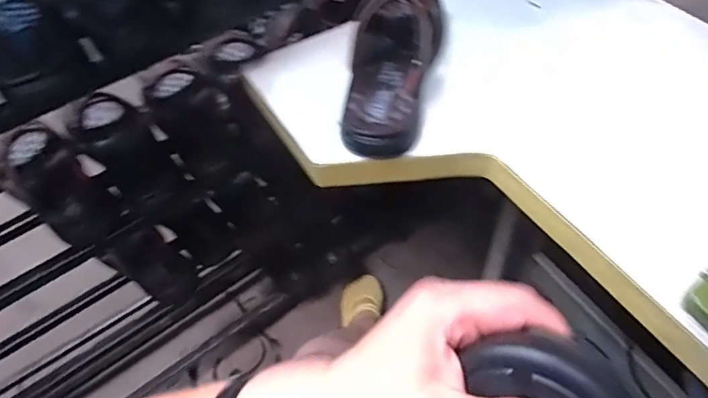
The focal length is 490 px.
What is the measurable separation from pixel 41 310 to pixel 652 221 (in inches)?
37.90

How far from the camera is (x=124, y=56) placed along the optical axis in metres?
0.522

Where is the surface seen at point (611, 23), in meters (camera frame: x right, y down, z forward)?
(0.348, -0.237, 0.631)

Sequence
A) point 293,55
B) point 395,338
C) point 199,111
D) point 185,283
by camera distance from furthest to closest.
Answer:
1. point 185,283
2. point 199,111
3. point 293,55
4. point 395,338

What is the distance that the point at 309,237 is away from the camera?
1182mm

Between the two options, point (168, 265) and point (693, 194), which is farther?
point (168, 265)

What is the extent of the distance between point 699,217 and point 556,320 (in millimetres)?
332

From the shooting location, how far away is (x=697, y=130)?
54.1cm

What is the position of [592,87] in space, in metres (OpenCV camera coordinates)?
(0.304, -0.142, 0.599)

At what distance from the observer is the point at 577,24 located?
0.641 metres

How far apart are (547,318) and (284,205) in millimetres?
781

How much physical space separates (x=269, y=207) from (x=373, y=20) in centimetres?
47.0

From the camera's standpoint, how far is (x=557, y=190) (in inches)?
19.81

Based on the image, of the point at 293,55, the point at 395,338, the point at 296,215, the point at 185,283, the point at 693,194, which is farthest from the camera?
the point at 296,215

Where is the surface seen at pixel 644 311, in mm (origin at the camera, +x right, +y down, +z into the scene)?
(258, 100, 420)

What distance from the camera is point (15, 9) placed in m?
0.572

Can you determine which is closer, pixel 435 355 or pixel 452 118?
pixel 435 355

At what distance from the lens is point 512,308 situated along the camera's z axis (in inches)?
8.55

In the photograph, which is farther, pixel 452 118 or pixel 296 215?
pixel 296 215

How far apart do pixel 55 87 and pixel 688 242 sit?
2.051ft

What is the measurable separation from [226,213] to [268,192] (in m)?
0.092

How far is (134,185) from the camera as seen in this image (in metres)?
0.749

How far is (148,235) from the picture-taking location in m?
0.887
